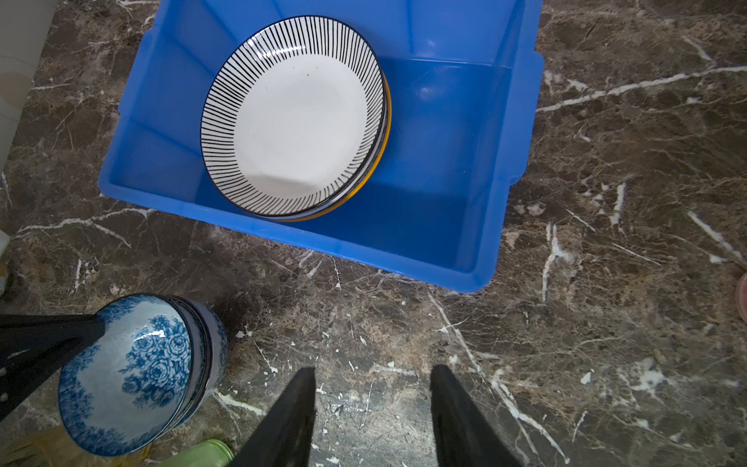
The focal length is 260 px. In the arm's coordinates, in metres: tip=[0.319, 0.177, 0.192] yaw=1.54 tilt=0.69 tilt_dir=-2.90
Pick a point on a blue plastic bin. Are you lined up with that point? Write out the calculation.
Blue plastic bin: pixel (364, 250)
Spot straight below the gripper: (409, 318)
Gap right in the picture ≈ -0.023 m
Gap up in the picture ≈ 0.054 m
Picture right, in the arm's axes = (cos(yaw), sin(yaw)) = (cos(1.54), sin(1.54)) = (0.031, 1.000)
Picture up, in the arm's axes = (-sin(yaw), cos(yaw)) = (-1.000, 0.031)
Move = gap right × picture right + gap up × picture up = -0.023 × (0.031, 1.000) + 0.054 × (-1.000, 0.031) = (-0.055, -0.021) m
New position = tip + move = (0.319, 0.177) + (-0.055, -0.021) = (0.264, 0.156) m
Length of the move = √((-0.055)² + (-0.021)²) = 0.059 m
Lined up (within 0.02 m)? 0.059 ≥ 0.02, so no
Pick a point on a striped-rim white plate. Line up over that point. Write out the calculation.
Striped-rim white plate: pixel (298, 121)
Spot straight below the gripper: (409, 318)
Gap right in the picture ≈ -0.116 m
Gap up in the picture ≈ 0.204 m
Picture right, in the arm's axes = (cos(yaw), sin(yaw)) = (cos(1.54), sin(1.54)) = (0.031, 1.000)
Picture up, in the arm's axes = (-sin(yaw), cos(yaw)) = (-1.000, 0.031)
Move = gap right × picture right + gap up × picture up = -0.116 × (0.031, 1.000) + 0.204 × (-1.000, 0.031) = (-0.208, -0.110) m
New position = tip + move = (0.319, 0.177) + (-0.208, -0.110) = (0.111, 0.067) m
Length of the move = √((-0.208)² + (-0.110)²) = 0.235 m
Lined up to begin with (within 0.02 m)? 0.235 ≥ 0.02, so no
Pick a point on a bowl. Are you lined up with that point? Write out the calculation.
Bowl: pixel (129, 372)
Spot straight below the gripper: (409, 318)
Gap right in the picture ≈ -0.276 m
Gap up in the picture ≈ -0.048 m
Picture right, in the arm's axes = (cos(yaw), sin(yaw)) = (cos(1.54), sin(1.54)) = (0.031, 1.000)
Picture up, in the arm's axes = (-sin(yaw), cos(yaw)) = (-1.000, 0.031)
Move = gap right × picture right + gap up × picture up = -0.276 × (0.031, 1.000) + (-0.048) × (-1.000, 0.031) = (0.039, -0.277) m
New position = tip + move = (0.319, 0.177) + (0.039, -0.277) = (0.358, -0.100) m
Length of the move = √(0.039² + (-0.277)²) = 0.280 m
Lined up (within 0.02 m)? 0.280 ≥ 0.02, so no
